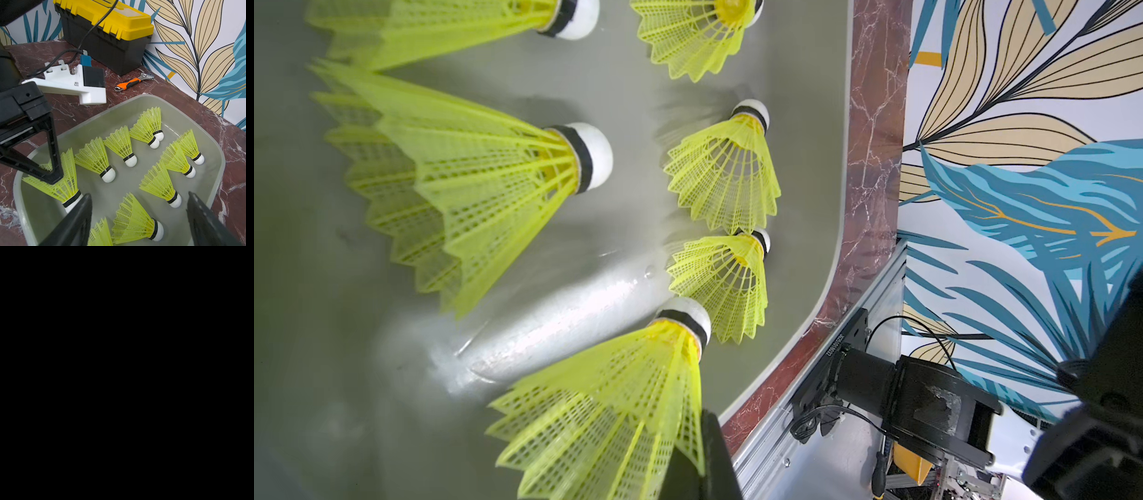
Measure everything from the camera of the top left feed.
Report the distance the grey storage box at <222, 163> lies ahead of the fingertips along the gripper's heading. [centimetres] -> 16.2 centimetres
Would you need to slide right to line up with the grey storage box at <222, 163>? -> yes
